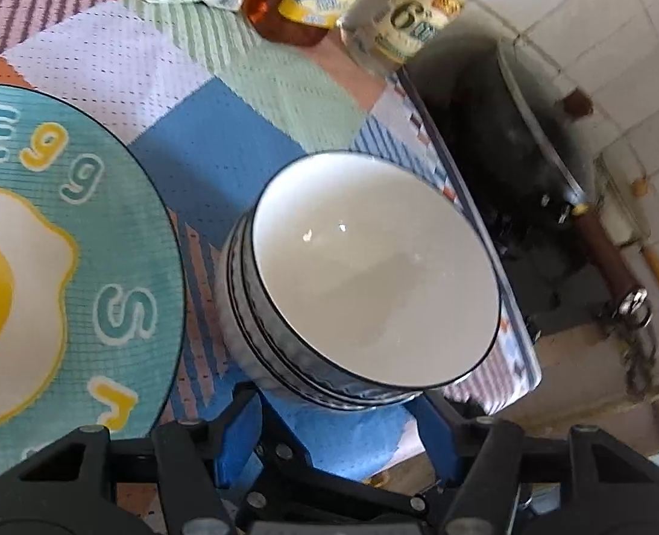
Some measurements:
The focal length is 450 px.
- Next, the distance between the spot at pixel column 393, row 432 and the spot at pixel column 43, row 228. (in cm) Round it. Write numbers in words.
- twenty-three centimetres
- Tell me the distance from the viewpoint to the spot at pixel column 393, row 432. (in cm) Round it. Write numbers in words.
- twenty-seven centimetres
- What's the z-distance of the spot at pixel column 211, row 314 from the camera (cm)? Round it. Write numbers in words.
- twenty-three centimetres
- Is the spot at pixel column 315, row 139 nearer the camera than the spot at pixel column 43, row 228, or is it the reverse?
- the spot at pixel column 43, row 228
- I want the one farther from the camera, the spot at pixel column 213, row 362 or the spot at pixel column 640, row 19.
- the spot at pixel column 640, row 19
